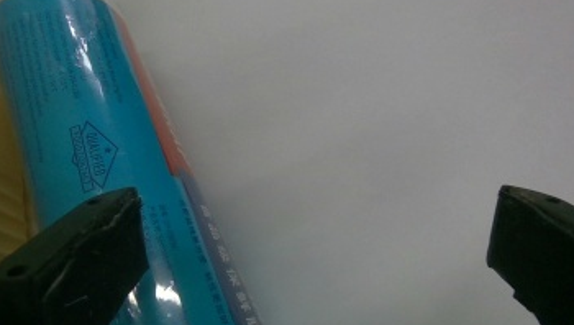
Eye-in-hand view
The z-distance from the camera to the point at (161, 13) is 21.8 cm.
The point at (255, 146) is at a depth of 18.5 cm.
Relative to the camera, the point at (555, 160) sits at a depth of 19.0 cm.
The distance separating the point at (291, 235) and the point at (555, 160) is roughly 14.7 cm.
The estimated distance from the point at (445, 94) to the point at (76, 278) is 20.0 cm.
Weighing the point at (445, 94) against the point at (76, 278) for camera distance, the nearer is the point at (76, 278).
